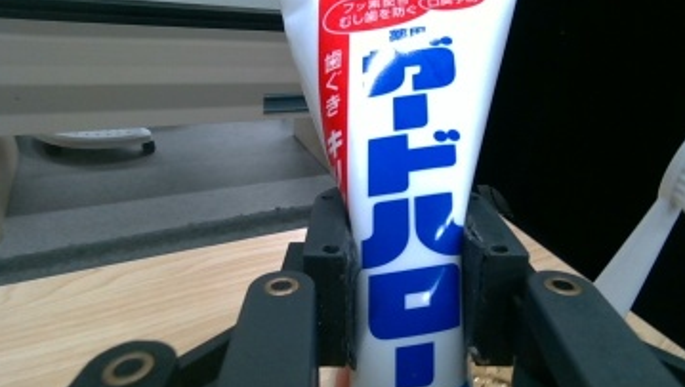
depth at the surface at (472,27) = 0.08 metres
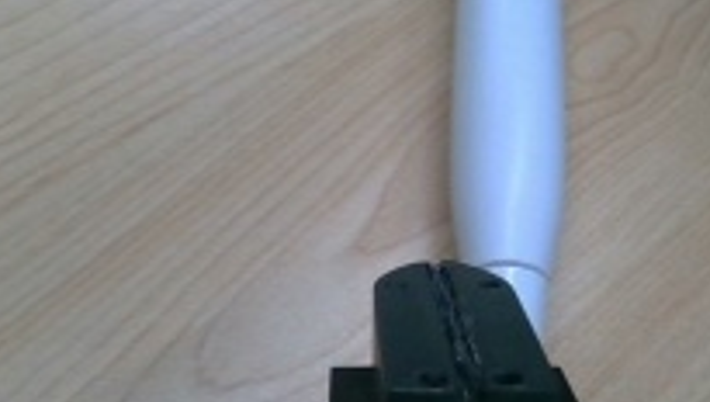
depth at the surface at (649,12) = 0.21 metres
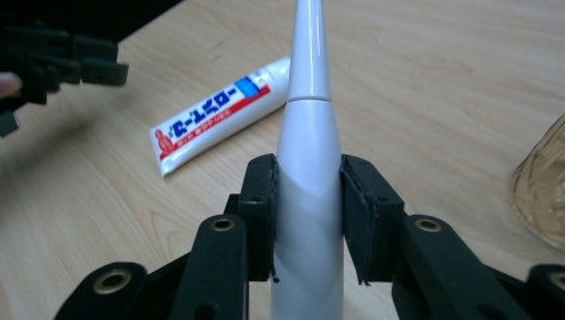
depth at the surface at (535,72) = 0.25 metres
